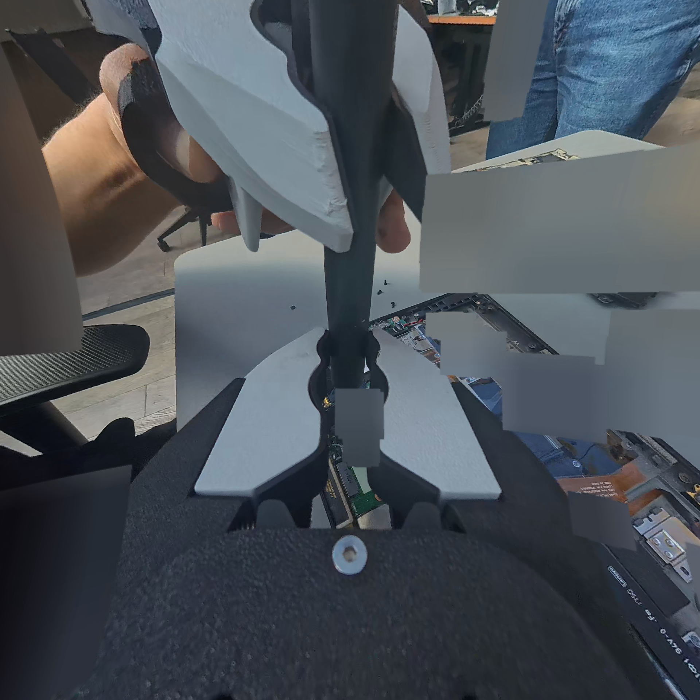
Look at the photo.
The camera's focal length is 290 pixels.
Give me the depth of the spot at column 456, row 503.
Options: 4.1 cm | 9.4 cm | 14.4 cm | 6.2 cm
6.2 cm
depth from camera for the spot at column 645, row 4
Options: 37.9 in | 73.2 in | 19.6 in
19.6 in
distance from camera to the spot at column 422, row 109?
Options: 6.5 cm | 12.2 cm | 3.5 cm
6.5 cm
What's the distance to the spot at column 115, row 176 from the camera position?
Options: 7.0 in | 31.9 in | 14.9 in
7.0 in
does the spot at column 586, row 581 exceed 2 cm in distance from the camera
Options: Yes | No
Yes
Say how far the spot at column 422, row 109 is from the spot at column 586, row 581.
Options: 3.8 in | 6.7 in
3.8 in
